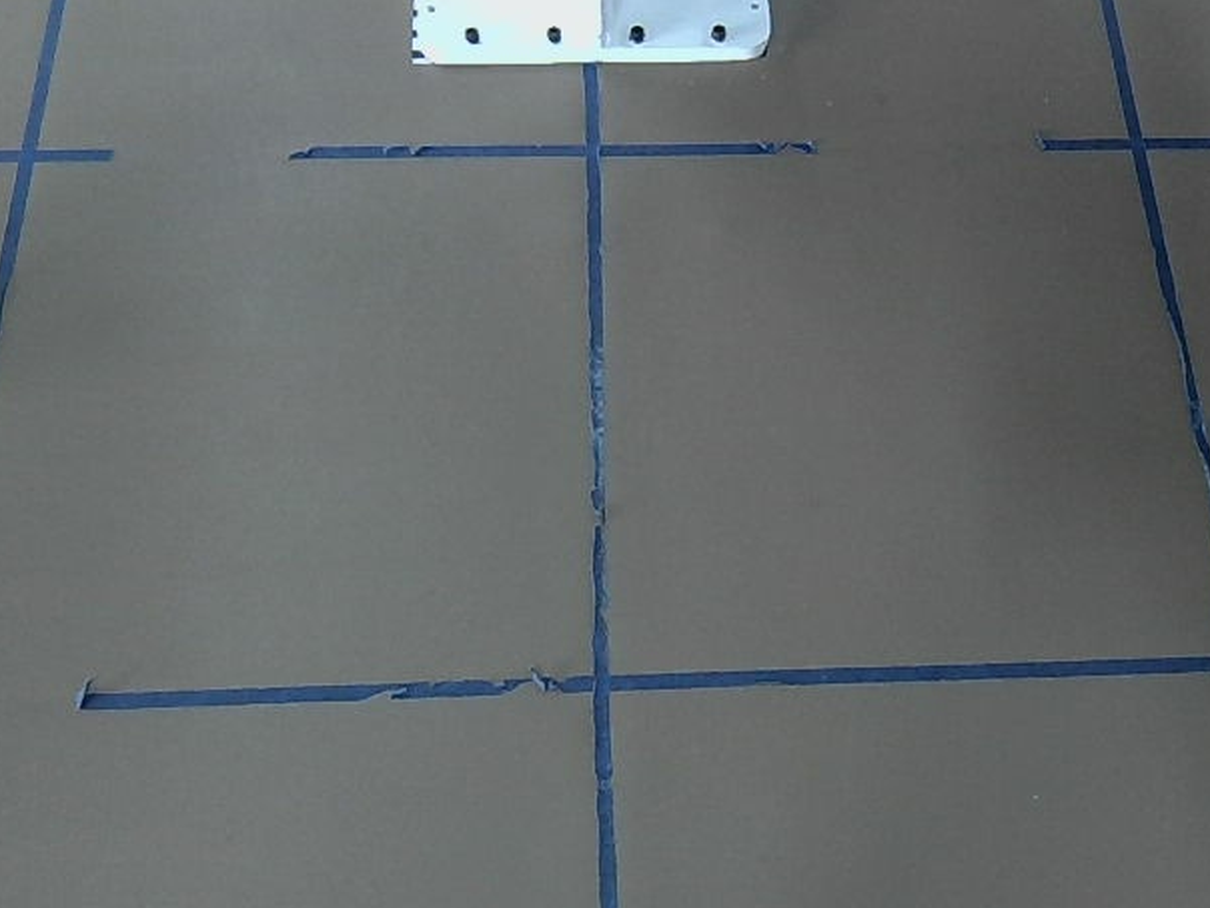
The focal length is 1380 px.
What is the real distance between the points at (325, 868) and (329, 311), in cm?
36.9
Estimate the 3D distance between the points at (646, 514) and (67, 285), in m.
0.422
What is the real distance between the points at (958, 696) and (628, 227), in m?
0.396
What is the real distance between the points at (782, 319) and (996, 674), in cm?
28.0
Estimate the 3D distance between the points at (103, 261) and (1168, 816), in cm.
77.5
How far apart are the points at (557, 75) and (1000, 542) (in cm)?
47.0
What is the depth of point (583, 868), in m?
0.786
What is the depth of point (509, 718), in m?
0.819
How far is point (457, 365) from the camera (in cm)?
91.7
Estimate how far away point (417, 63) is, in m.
1.020
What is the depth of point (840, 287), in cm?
95.8
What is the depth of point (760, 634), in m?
0.850
